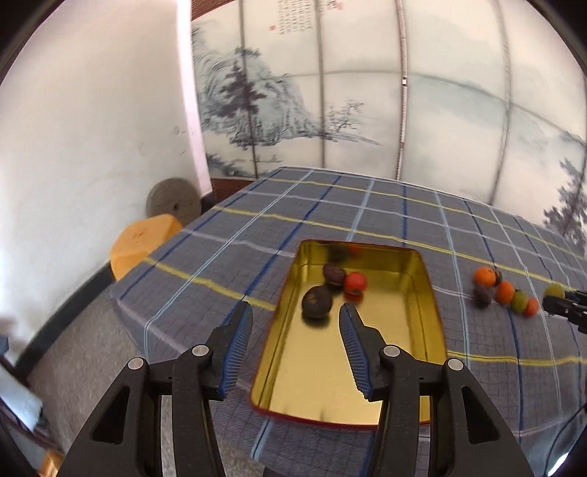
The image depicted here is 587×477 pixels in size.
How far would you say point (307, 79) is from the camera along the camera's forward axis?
1008 millimetres

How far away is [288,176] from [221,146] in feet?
3.654

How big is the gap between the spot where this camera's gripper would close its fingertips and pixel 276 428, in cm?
14.4

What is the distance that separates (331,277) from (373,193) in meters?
0.368

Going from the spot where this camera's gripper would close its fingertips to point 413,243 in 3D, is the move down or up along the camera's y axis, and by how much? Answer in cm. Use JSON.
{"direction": "up", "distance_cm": 4.5}

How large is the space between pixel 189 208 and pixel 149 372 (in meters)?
1.774

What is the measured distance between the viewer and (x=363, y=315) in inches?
10.71

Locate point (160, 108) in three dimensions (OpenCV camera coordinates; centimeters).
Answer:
(-97.5, -101.7, 119.1)

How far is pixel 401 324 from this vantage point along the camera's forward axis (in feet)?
0.833

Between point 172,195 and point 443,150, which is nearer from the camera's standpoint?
point 443,150

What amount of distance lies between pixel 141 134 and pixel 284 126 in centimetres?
100.1

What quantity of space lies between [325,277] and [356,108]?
1.004 m

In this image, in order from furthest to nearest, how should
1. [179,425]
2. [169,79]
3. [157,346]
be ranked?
[169,79]
[157,346]
[179,425]

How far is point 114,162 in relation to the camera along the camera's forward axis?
104.1 cm

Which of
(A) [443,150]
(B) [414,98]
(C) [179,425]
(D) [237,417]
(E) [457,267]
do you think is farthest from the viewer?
(A) [443,150]

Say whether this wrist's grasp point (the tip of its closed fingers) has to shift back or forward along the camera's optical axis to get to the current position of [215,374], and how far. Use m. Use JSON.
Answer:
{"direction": "back", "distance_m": 0.065}

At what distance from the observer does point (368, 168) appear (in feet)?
3.474

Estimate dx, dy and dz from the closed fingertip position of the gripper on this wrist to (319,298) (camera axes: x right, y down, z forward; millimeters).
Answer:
(30, 26, 135)

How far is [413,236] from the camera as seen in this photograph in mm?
408

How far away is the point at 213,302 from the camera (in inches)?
11.79

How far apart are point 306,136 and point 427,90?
759 mm

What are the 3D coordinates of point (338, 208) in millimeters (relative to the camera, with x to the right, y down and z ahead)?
(102, -91, 506)

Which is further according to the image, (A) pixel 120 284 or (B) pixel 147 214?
(B) pixel 147 214

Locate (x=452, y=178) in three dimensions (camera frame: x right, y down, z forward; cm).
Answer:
(72.3, -31.8, 81.3)

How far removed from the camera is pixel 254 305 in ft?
0.969

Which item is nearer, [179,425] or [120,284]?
[179,425]

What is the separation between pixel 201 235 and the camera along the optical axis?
17.49 inches
